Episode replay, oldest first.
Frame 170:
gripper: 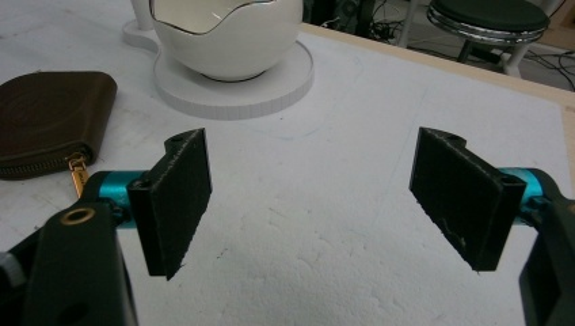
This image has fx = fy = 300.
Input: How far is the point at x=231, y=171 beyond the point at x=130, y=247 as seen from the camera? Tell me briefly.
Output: 4.5 cm behind.
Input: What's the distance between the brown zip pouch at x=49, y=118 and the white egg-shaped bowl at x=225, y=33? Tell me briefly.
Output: approx 14.5 cm
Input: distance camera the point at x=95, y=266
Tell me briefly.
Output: 5.3 cm.
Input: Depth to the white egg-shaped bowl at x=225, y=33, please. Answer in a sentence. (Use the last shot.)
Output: The depth is 22.3 cm.
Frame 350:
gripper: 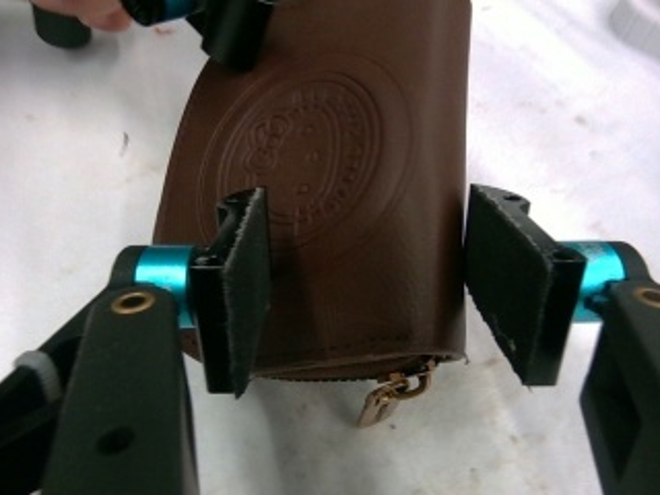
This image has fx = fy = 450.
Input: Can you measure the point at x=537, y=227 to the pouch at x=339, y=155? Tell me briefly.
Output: About 4.3 cm.
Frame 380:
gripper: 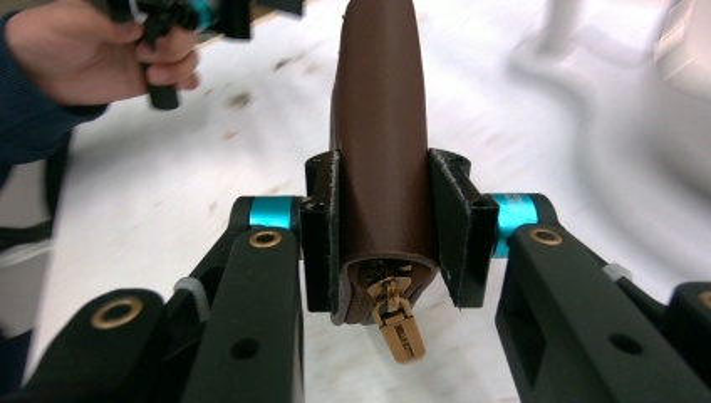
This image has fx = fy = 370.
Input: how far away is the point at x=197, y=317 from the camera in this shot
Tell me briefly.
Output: 6.5 cm or so.
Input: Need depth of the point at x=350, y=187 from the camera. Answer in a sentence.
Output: That's 9.7 cm.
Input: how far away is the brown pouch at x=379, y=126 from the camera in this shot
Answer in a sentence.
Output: It's 10.0 cm away.
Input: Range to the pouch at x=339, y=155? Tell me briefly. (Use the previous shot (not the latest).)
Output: Approximately 9.9 cm.
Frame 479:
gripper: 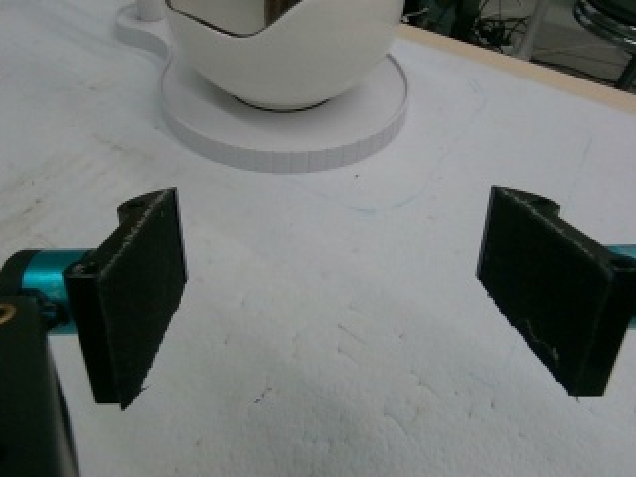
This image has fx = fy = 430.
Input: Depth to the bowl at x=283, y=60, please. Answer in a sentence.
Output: The depth is 21.3 cm.
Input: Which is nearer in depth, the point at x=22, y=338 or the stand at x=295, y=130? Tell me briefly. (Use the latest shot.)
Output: Going with the point at x=22, y=338.
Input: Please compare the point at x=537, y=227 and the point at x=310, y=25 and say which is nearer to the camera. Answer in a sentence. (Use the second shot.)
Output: I'd say the point at x=537, y=227.
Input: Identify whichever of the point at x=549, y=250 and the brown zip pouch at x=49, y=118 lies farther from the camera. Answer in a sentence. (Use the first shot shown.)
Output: My answer is the brown zip pouch at x=49, y=118.
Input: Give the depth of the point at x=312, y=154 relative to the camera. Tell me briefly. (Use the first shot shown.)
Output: Approximately 23.6 cm.
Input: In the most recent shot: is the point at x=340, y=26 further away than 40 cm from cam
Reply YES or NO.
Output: NO
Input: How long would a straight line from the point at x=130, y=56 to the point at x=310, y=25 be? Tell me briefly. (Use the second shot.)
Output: Somewhere around 14.4 cm.
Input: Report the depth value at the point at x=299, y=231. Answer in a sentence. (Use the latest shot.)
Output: Its depth is about 21.7 cm.
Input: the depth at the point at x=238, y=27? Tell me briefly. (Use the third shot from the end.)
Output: Roughly 11.6 cm from the viewpoint.
